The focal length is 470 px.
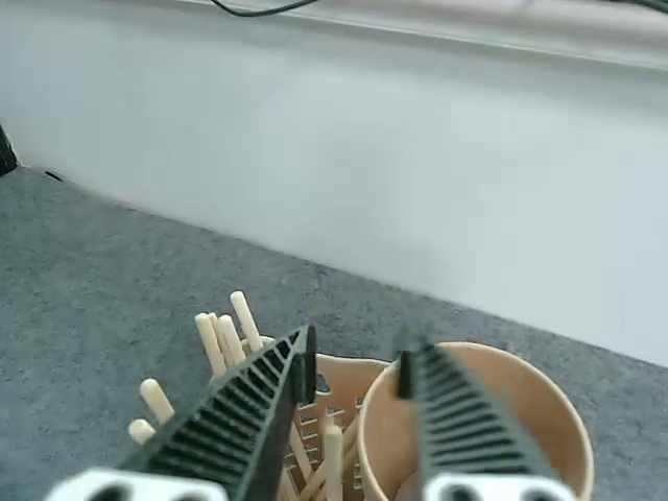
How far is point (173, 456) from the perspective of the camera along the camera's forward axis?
8.1 cm

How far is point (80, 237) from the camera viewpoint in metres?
0.520

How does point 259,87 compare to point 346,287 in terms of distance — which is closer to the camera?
point 259,87

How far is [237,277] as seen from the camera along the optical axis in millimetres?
476

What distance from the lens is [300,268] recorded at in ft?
1.596

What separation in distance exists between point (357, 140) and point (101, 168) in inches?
13.44

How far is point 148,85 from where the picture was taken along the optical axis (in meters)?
0.447

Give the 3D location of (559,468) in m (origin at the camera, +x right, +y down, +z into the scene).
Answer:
(0.073, 0.074, 0.162)

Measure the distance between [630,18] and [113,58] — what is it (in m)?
0.424

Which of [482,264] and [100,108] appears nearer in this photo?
[482,264]

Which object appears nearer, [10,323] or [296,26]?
[296,26]

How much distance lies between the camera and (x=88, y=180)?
58.2 centimetres

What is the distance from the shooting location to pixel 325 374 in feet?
0.730

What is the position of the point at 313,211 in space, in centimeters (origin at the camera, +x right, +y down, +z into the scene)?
(-3.2, -3.9, 45.9)

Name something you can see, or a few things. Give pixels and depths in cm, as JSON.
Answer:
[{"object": "brown paper cup", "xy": [522, 401], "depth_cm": 18.1}]

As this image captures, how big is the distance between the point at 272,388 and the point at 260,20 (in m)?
0.330

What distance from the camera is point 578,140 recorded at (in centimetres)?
31.6

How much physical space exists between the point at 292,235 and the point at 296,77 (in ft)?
0.555
